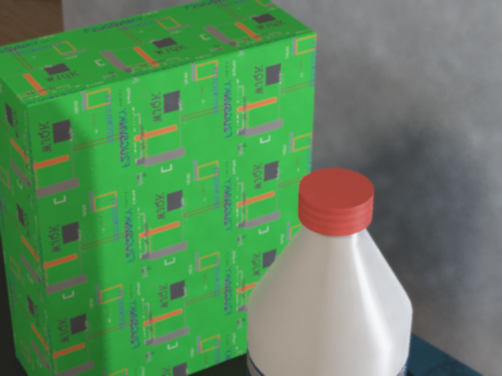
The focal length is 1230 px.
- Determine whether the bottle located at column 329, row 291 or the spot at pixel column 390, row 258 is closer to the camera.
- the bottle located at column 329, row 291
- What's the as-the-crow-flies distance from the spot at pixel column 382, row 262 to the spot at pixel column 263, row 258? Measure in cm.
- approx. 17.7 cm
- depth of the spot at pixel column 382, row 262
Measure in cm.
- approx. 50.7 cm
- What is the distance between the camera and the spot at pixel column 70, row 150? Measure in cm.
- approx. 57.6 cm
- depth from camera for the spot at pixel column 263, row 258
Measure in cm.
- approx. 67.7 cm
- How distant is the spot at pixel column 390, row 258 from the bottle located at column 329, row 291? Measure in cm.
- approx. 90.7 cm
